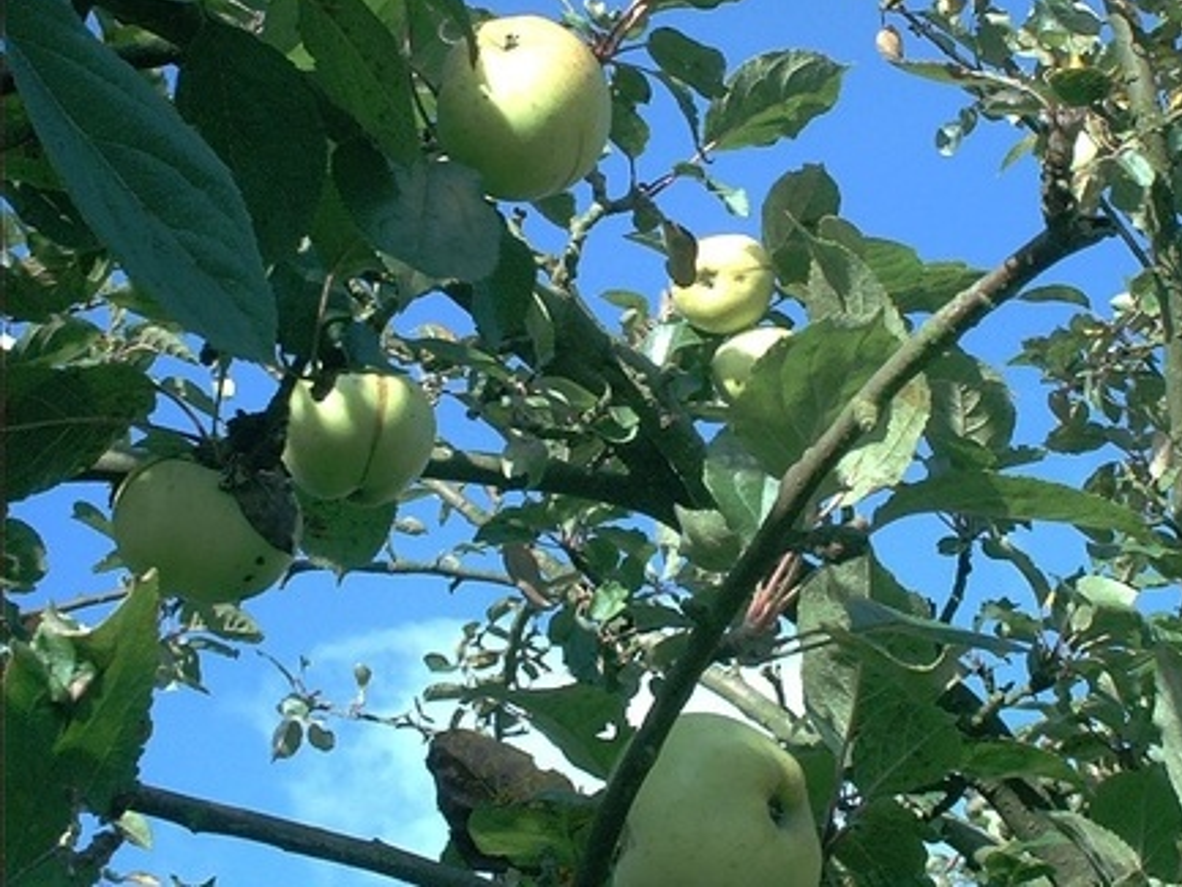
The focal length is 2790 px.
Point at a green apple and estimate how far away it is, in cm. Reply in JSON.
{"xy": [525, 107], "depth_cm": 96.7}
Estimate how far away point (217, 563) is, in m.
1.077
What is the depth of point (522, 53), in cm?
98.0
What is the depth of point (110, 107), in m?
0.811
